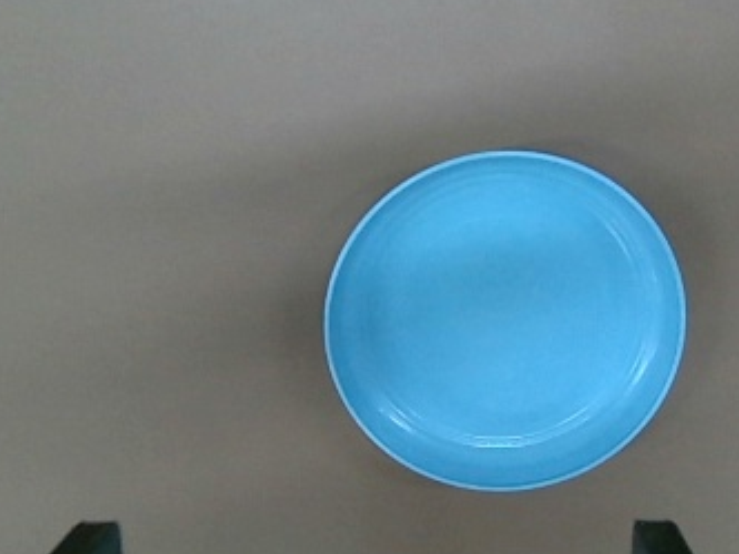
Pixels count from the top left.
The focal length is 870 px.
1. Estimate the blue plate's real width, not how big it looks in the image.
197 millimetres
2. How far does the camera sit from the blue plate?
492 millimetres
